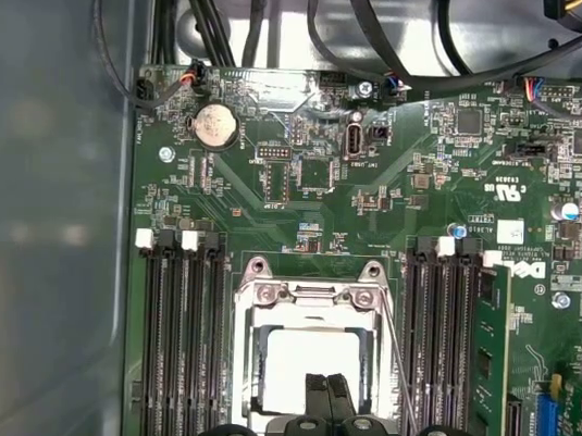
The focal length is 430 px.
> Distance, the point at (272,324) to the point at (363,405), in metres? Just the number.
0.057
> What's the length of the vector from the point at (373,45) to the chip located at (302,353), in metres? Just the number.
0.137
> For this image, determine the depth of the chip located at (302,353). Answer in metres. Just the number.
0.199
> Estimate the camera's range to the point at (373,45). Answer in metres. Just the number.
0.163
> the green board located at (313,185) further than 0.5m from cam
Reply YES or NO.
NO
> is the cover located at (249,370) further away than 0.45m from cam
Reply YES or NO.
NO
